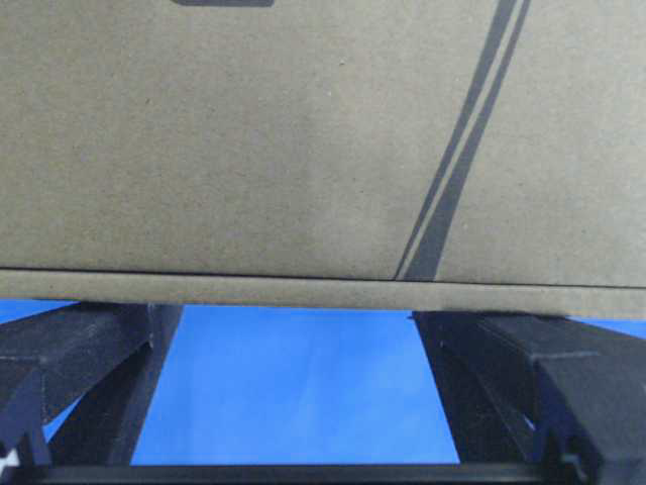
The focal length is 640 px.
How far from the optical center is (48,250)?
0.339 ft

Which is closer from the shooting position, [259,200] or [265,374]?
[259,200]

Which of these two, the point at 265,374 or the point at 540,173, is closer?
the point at 540,173

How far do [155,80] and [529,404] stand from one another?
7.2 centimetres

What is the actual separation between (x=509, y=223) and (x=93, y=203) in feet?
0.218

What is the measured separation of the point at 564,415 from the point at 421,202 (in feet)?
0.126

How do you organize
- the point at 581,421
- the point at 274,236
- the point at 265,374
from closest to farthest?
the point at 581,421, the point at 274,236, the point at 265,374

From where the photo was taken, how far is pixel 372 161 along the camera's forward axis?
0.100 m

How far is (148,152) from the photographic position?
99 millimetres

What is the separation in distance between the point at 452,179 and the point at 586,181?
0.022 metres

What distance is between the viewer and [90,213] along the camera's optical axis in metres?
0.102

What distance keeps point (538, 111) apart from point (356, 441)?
0.288 metres

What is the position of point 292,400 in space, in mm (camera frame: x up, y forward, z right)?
(-89, 352, -11)

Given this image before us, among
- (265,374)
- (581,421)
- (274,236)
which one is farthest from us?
(265,374)

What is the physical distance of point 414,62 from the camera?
9.5 centimetres

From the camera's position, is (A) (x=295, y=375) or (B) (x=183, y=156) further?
(A) (x=295, y=375)

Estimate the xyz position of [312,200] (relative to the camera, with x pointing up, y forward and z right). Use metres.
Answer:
(0.006, 0.101, 0.000)

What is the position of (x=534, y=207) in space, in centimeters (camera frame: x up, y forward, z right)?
(0.5, 10.3, 3.6)

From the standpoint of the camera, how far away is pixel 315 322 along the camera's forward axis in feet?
1.141

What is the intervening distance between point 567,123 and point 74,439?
101 millimetres

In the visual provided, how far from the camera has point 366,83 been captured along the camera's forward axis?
9.6cm

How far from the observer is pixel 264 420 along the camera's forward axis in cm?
35.2

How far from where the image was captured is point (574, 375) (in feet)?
0.274
